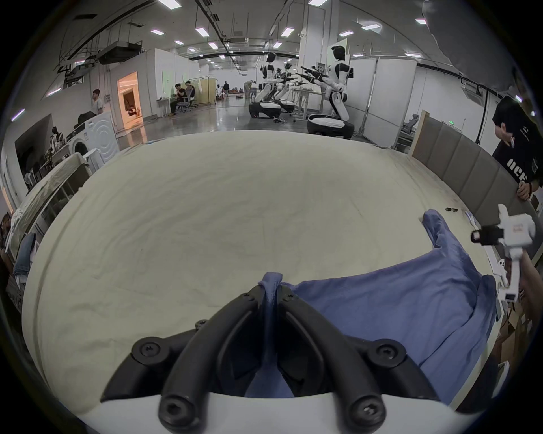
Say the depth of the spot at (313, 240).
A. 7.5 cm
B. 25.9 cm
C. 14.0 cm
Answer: B
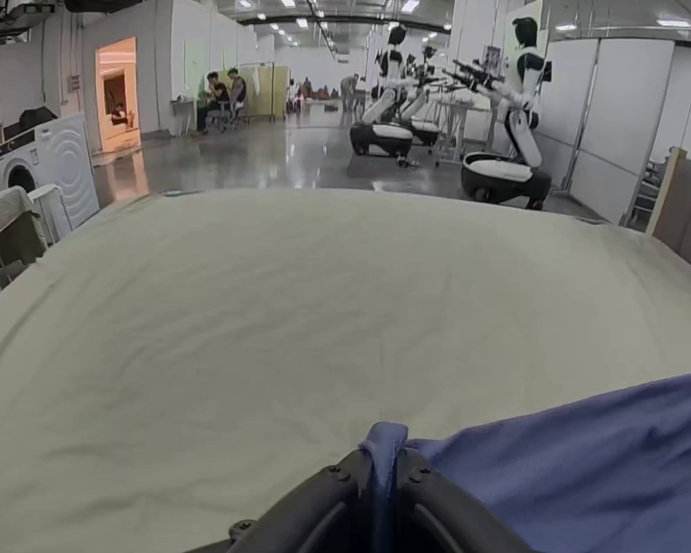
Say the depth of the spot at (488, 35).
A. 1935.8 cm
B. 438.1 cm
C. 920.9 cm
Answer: B
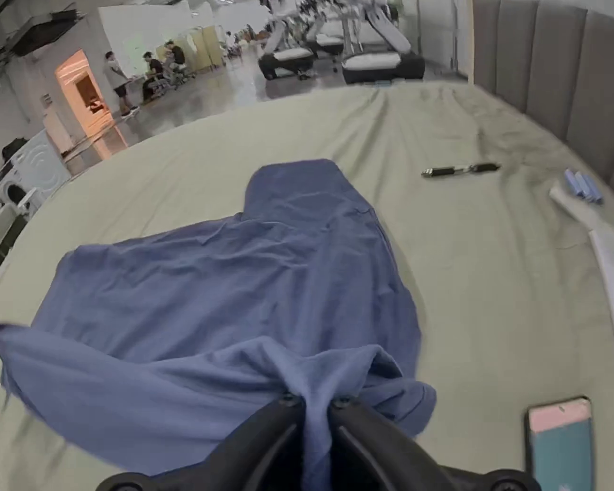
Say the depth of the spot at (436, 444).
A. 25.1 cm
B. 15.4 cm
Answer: B
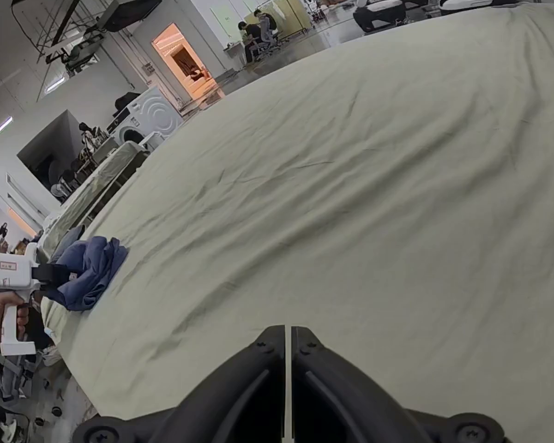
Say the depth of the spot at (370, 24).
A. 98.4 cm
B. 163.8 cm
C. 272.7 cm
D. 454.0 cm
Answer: C
